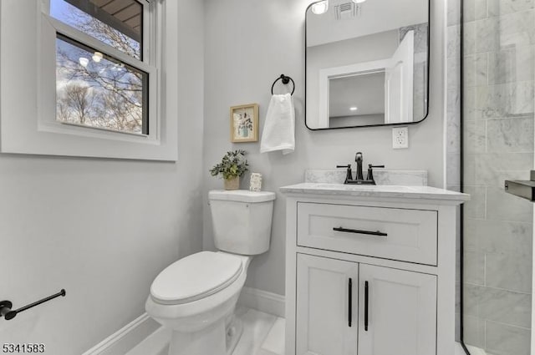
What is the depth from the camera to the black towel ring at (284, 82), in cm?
159.4
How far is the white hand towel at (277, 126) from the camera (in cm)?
154.0
